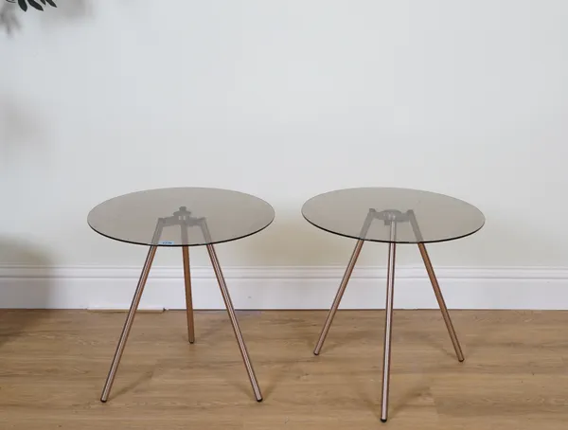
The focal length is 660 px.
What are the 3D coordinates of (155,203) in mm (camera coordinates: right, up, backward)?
(-406, 37, -2076)

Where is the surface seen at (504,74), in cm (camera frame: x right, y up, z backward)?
(80, 51, -237)

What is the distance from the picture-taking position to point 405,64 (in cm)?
235

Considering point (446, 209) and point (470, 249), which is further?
point (470, 249)

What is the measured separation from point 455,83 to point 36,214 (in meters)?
1.64

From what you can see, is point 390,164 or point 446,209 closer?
point 446,209

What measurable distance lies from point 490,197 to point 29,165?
1.74 m

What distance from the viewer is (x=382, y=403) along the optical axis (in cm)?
191

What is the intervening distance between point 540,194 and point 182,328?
1.45m

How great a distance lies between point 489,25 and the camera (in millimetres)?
2320

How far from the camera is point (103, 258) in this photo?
2557 millimetres

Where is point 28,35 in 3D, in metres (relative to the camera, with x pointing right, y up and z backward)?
(-0.90, 0.63, -2.31)

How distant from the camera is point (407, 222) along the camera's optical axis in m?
1.94

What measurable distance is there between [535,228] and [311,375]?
42.5 inches

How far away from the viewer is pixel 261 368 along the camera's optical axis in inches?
85.4

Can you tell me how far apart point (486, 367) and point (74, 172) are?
163 cm

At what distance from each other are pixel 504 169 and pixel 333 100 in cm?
70

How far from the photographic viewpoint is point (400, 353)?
2.27m

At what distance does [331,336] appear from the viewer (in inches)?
94.1

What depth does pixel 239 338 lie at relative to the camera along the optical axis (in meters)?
1.99
